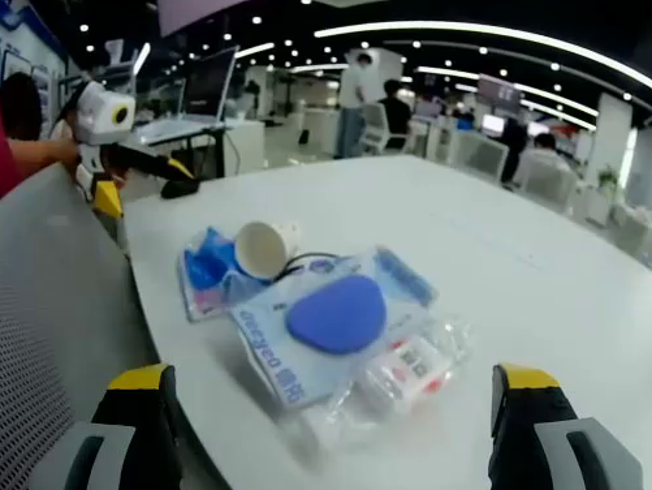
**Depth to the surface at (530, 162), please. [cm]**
161

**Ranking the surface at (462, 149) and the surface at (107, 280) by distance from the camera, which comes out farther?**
surface at (462, 149)

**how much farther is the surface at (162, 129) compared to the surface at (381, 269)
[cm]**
39

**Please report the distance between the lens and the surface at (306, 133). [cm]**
482

